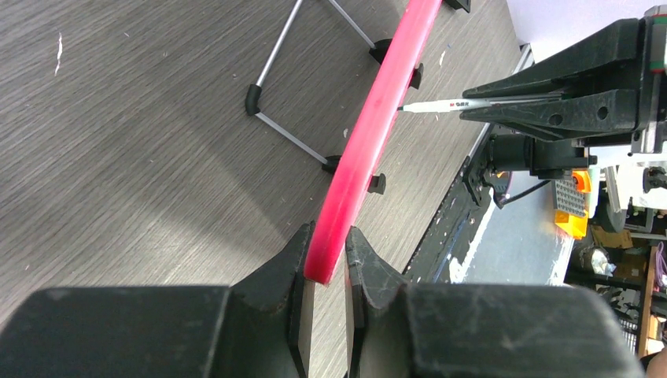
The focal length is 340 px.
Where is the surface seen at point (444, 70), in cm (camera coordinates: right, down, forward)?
(16.2, -17.6, 49.5)

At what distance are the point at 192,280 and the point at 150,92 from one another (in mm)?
141

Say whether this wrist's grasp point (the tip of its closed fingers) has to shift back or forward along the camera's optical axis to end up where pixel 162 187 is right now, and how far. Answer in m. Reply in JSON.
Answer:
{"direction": "forward", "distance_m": 0.094}

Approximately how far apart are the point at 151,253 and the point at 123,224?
0.028m

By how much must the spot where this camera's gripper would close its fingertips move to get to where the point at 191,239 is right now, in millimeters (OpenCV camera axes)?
(-105, 19, 108)

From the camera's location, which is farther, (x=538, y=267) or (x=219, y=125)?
(x=538, y=267)

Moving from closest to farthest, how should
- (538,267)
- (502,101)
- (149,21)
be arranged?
(149,21), (502,101), (538,267)

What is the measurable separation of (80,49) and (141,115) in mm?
50

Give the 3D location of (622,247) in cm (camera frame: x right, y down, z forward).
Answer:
(327.9, 63.9, 380.5)

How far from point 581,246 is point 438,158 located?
3295 mm

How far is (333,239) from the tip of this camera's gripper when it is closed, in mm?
47

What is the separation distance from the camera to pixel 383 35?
0.403 metres

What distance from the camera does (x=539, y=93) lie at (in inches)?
9.94

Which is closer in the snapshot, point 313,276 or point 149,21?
point 313,276

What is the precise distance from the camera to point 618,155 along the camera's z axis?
0.445 m

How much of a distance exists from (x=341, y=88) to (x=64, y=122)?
241mm

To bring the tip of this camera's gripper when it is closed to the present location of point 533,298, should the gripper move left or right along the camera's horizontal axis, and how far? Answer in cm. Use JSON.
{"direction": "right", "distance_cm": 2.2}

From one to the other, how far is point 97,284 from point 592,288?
372.0 cm

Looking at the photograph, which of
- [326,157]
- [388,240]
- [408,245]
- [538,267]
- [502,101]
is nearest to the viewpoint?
[502,101]

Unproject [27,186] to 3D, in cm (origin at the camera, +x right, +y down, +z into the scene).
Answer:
(-17.7, -0.3, 19.4)

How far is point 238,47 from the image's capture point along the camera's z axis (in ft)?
0.920

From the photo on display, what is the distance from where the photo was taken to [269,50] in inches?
11.78

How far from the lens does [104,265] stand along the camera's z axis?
22.0cm

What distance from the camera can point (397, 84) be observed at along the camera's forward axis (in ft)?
0.360

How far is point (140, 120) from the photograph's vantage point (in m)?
0.233

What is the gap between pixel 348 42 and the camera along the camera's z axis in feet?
1.192

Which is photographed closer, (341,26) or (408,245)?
(341,26)
